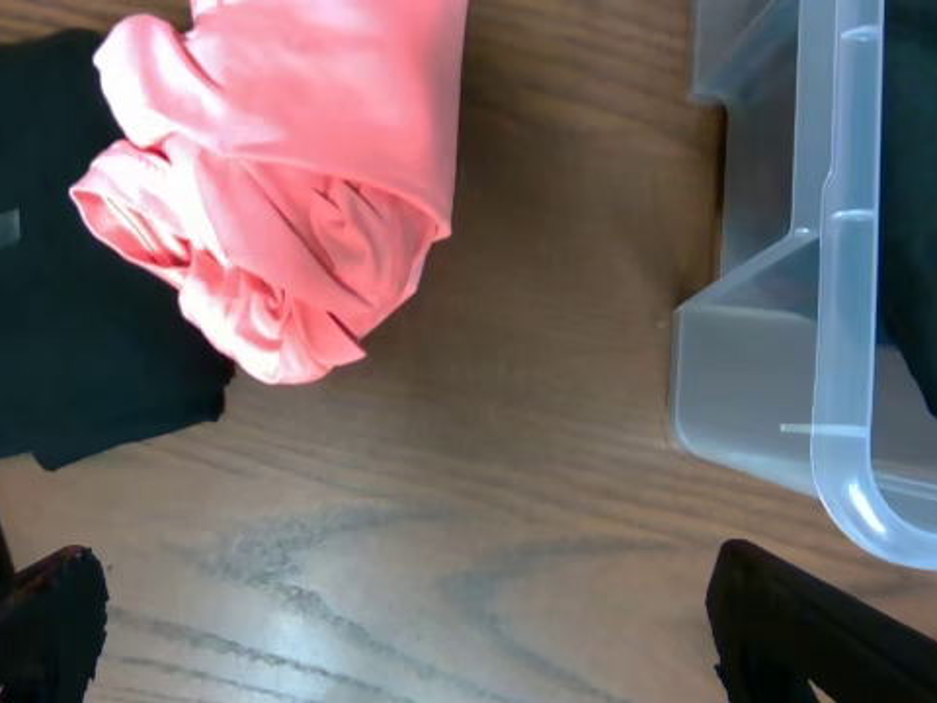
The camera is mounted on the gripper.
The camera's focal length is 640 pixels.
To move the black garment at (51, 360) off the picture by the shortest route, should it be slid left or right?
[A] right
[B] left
[B]
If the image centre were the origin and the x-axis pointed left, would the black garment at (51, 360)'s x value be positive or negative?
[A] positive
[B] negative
[A]
